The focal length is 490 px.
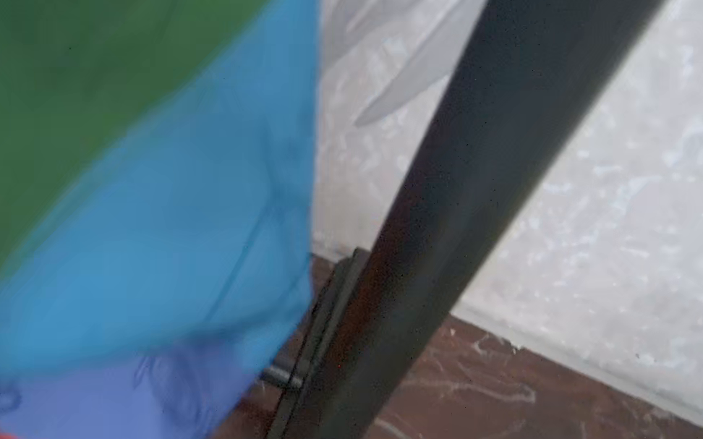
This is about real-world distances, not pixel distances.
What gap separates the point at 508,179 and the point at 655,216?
1.030 feet

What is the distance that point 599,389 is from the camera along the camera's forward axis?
0.390 meters

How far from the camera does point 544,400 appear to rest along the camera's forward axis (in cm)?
36.7

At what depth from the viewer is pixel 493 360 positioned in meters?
0.379

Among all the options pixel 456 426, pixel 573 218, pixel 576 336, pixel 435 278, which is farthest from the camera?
pixel 576 336

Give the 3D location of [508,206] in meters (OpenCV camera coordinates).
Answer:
(0.026, -0.001, 0.101)

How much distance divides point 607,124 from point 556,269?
3.91 inches

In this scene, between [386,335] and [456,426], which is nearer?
[386,335]

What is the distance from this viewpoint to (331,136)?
39.5 centimetres

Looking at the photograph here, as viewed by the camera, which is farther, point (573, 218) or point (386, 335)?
point (573, 218)

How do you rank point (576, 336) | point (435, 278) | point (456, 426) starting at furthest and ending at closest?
point (576, 336)
point (456, 426)
point (435, 278)

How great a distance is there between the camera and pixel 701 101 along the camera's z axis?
1.108 feet

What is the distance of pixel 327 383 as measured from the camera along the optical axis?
0.458 feet

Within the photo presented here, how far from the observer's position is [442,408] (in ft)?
1.095

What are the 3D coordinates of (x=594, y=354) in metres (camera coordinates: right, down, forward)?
(0.175, 0.100, 0.433)

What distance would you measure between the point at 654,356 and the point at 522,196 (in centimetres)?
37.8

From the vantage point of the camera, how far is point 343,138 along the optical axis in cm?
39.4

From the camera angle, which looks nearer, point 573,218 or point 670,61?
point 670,61

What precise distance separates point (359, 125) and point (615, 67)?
0.303 m

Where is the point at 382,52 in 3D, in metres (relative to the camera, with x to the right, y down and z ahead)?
(0.015, -0.101, 0.360)

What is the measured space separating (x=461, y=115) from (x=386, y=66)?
27.9cm

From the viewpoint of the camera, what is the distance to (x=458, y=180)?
9.9cm

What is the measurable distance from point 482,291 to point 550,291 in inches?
1.73
